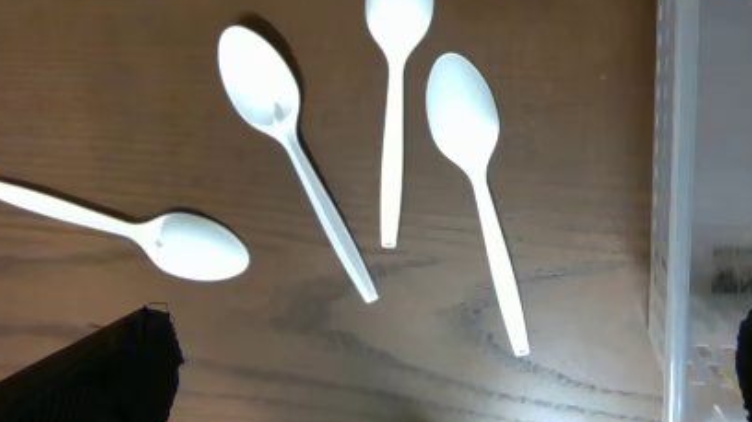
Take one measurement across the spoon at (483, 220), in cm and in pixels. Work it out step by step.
Actual size ≈ 15.2 cm
Opposite edges: (450, 55), (505, 328)
Apparent size = √((505 − 450)² + (328 − 55)²) = 278 px
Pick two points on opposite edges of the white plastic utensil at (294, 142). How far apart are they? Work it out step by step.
Actual size ≈ 13.8 cm
Opposite edges: (227, 30), (357, 247)
Apparent size = √((357 − 227)² + (247 − 30)²) = 253 px
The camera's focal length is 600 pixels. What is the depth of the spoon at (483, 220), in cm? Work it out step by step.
Distance = focal length × actual size / apparent size = 600 × 15.2 / 278 = 32.8 cm
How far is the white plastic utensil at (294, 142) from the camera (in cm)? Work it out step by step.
Distance = focal length × actual size / apparent size = 600 × 13.8 / 253 = 32.7 cm
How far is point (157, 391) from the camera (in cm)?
9.3
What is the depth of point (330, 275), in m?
0.337
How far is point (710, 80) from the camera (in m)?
0.311
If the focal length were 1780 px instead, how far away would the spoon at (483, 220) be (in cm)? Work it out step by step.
Distance = focal length × actual size / apparent size = 1780 × 15.2 / 278 = 97.3 cm
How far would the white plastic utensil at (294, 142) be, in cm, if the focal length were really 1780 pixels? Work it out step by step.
Distance = focal length × actual size / apparent size = 1780 × 13.8 / 253 = 97.1 cm
